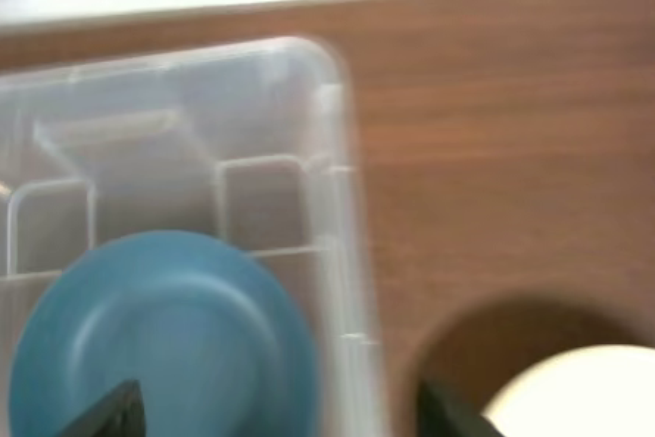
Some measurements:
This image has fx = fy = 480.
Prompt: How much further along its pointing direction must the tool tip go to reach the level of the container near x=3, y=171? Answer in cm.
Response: 27.7cm or so.

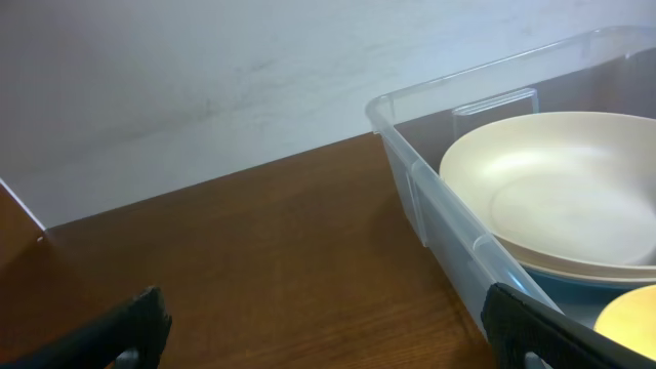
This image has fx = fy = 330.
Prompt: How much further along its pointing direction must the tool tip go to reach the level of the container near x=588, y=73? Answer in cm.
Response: 30.1cm or so.

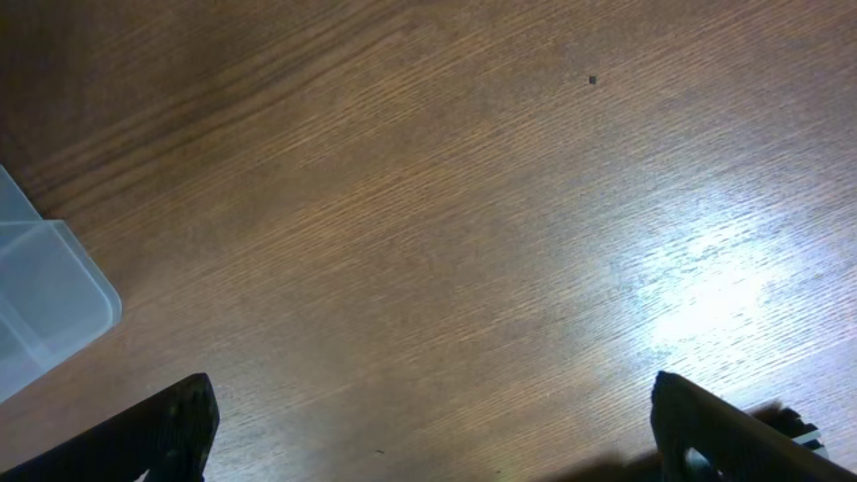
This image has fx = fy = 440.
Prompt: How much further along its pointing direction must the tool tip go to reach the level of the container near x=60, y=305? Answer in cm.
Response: 16.3cm or so.

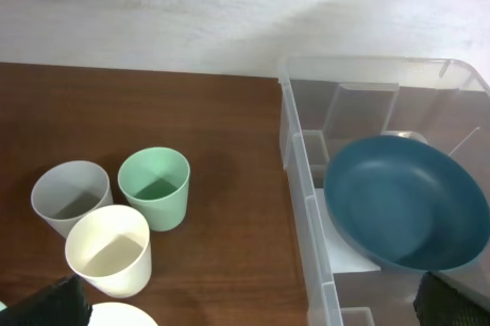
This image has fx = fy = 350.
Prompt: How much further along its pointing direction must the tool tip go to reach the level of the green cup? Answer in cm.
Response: 30.4cm or so.

